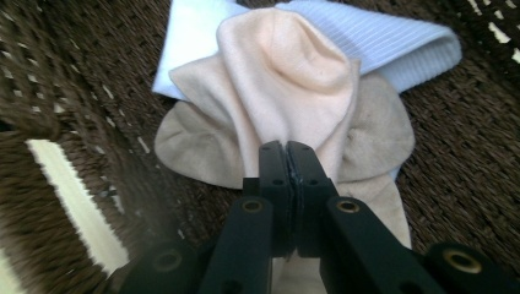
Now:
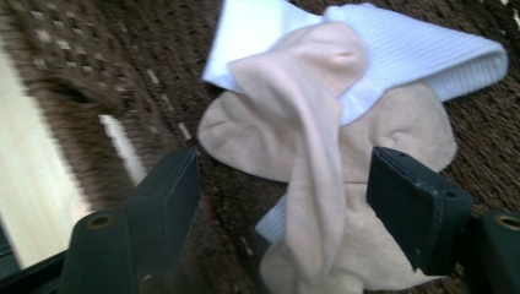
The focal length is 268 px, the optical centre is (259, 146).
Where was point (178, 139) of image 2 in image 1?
[136, 154]
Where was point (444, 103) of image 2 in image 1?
[403, 93]
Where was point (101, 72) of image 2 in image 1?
[35, 95]
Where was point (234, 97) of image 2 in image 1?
[187, 106]
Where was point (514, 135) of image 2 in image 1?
[477, 120]
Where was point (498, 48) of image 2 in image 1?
[447, 33]
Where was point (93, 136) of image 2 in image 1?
[10, 167]
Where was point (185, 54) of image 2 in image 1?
[138, 66]
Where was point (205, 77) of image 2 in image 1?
[155, 89]
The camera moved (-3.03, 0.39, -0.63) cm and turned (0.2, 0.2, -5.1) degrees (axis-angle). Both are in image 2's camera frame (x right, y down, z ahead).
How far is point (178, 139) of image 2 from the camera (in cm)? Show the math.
Same point in image 1: (136, 154)
Lens distortion: small
Corrected for the turn = (136, 154) rotated by (-0.2, -0.2, 5.1) degrees = (135, 144)
Disparity in x = 135 - 178 = -43 px
Pixels from centre = 135 - 259 = -124 px
Depth = (focal length * move right - pixels from centre * move ahead) / disparity = (268 * (-3.03) - (-124) * (-0.63)) / (-43) = (-812.04 - 78.12) / (-43) = -890.16 / (-43) = 20.7 cm
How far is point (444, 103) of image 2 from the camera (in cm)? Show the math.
Same point in image 1: (403, 93)
Lens distortion: small
Corrected for the turn = (403, 93) rotated by (-0.2, -0.2, 5.1) degrees = (406, 107)
Disparity in x = 406 - 444 = -38 px
Pixels from centre = 406 - 259 = 147 px
Depth = (focal length * move right - pixels from centre * move ahead) / disparity = (268 * (-3.03) - 147 * (-0.63)) / (-38) = (-812.04 - (-92.61)) / (-38) = -719.43 / (-38) = 18.9 cm
